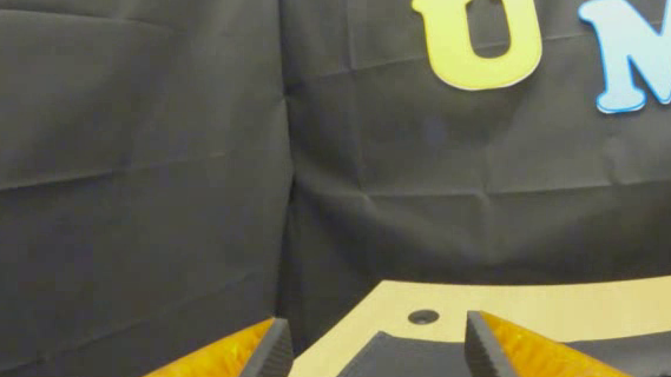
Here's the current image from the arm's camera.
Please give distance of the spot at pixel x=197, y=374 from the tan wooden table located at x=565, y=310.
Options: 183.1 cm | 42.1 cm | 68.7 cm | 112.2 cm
68.7 cm
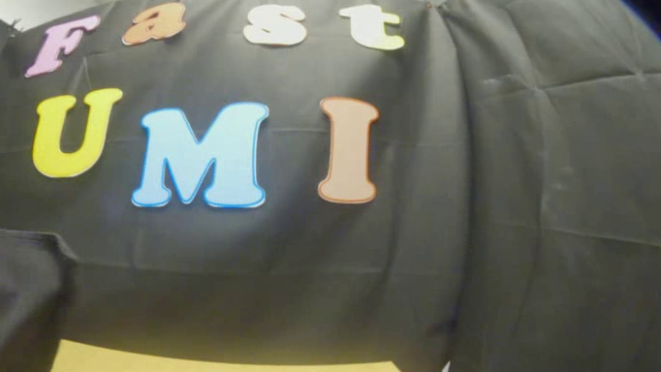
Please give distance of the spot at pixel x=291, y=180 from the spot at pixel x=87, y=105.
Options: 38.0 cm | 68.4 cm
68.4 cm
